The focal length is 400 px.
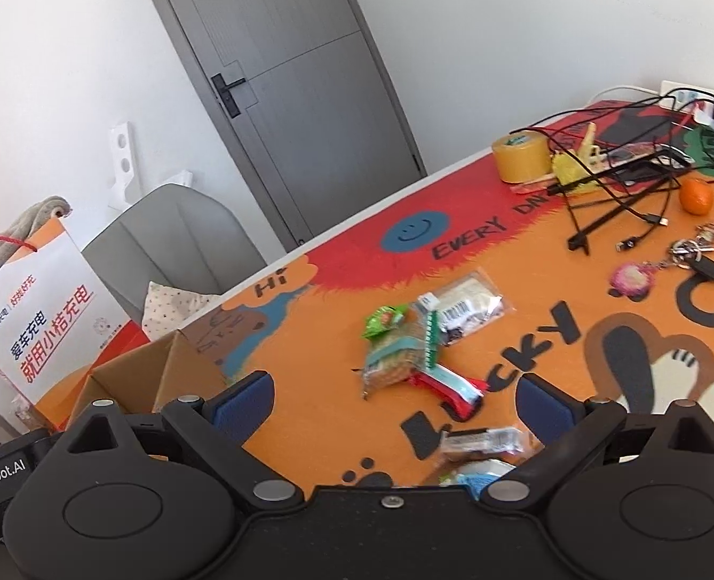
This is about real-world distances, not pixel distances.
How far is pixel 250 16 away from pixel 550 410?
6.511 ft

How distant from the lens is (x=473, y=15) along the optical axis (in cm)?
92.1

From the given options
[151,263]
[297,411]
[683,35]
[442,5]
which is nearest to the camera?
[297,411]

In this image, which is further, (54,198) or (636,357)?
(54,198)

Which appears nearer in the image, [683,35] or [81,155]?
[683,35]

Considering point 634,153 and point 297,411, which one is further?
point 634,153

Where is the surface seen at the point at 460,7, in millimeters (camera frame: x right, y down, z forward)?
(291, -848, 948)

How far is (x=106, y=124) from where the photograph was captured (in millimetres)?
1507

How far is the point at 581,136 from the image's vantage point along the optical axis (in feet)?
1.706

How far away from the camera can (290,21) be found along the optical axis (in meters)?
1.554

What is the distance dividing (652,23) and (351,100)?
5.113ft

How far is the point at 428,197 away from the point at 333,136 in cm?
146.9

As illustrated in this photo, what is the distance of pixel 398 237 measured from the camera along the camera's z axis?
52.0 cm

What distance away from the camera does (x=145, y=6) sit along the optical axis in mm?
1303

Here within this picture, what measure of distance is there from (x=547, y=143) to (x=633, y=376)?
35.9 cm

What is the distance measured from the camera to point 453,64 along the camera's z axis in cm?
119.8

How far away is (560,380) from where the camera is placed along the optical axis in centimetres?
26.1

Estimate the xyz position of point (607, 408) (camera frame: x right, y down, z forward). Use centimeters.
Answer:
(5.9, 2.9, 7.8)

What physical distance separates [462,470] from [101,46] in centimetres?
209.7

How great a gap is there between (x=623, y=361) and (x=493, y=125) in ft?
3.810

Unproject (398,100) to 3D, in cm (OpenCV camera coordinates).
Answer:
(19.8, -96.8, 187.3)

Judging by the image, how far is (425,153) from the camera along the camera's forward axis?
1956 millimetres

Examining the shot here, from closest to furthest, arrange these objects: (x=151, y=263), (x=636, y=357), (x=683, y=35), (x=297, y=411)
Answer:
(x=636, y=357) < (x=297, y=411) < (x=683, y=35) < (x=151, y=263)
